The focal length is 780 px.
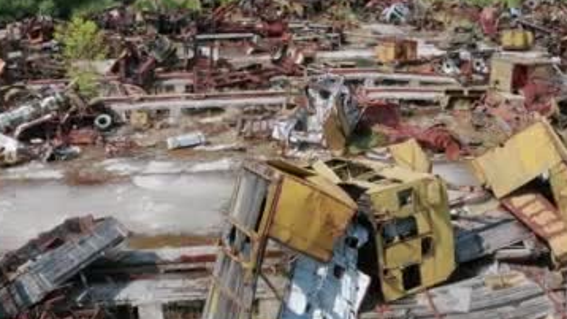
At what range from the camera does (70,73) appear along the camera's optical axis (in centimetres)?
2515

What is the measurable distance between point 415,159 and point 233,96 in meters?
9.65

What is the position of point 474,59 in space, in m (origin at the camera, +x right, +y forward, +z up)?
(6.33, 25.57, 3.32)

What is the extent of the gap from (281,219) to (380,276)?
1782mm

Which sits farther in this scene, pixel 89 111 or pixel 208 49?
pixel 208 49

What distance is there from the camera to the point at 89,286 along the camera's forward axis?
11.1 metres

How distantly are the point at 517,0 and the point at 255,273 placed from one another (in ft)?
161

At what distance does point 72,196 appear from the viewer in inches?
618

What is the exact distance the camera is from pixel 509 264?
10.8 meters

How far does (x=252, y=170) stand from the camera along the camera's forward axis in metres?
8.97

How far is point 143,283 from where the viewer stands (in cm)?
1120

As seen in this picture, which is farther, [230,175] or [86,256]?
[230,175]

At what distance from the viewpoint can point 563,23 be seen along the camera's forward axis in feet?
116

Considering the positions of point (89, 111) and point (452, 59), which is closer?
point (89, 111)

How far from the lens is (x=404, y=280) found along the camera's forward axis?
32.3ft

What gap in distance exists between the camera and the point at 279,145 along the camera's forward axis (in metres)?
18.0

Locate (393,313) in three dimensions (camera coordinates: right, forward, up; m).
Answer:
(1.35, 9.45, -1.88)

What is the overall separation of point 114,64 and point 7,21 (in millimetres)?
18100

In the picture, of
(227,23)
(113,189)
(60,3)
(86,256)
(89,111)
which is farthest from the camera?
(60,3)

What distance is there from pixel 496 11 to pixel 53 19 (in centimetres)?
2097

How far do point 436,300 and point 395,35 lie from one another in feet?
92.3

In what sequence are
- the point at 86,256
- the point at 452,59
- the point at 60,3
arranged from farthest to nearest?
the point at 60,3 > the point at 452,59 > the point at 86,256

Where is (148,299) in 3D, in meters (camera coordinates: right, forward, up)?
(-1.83, 10.83, -1.90)
